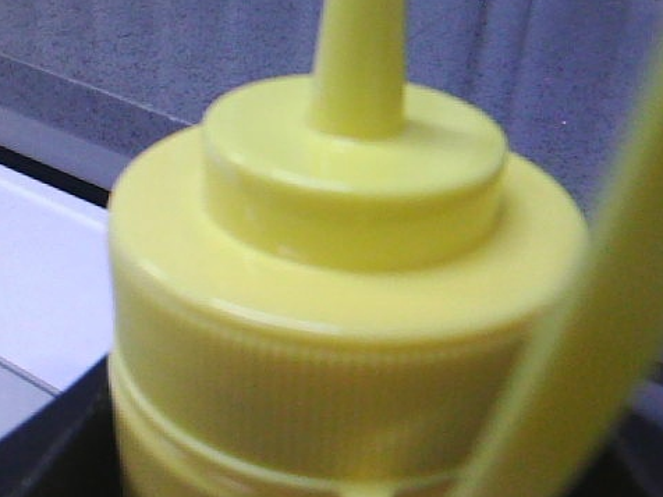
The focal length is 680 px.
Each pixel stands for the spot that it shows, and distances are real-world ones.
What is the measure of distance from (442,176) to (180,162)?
0.035 meters

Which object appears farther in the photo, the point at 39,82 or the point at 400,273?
the point at 39,82

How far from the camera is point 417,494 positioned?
0.245ft

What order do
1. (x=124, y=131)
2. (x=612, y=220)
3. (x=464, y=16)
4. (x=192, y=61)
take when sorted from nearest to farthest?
(x=612, y=220)
(x=124, y=131)
(x=192, y=61)
(x=464, y=16)

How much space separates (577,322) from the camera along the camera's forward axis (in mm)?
70

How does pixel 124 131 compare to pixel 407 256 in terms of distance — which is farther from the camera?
pixel 124 131

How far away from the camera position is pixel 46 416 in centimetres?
8.4

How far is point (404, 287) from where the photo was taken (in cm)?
7.0

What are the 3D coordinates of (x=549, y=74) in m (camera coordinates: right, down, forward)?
(0.177, -0.141, 0.552)

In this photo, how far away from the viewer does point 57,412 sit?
0.277 ft

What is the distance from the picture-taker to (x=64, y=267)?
0.438m

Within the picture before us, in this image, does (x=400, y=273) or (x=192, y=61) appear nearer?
(x=400, y=273)

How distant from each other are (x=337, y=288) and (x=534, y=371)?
22mm

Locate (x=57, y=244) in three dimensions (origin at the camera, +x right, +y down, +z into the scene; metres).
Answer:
(-0.181, -0.003, 0.455)

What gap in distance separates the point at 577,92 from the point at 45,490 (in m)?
0.521

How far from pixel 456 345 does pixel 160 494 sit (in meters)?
0.034

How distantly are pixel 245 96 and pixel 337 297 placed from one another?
0.032 meters

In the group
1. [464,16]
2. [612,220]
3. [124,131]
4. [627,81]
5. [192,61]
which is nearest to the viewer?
[612,220]

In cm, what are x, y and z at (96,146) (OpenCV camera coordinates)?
(-15.8, -6.8, 45.8)

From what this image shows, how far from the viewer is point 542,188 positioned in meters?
0.088

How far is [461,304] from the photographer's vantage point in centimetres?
6.9

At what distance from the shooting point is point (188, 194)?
0.082m

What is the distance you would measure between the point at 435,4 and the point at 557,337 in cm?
65.7
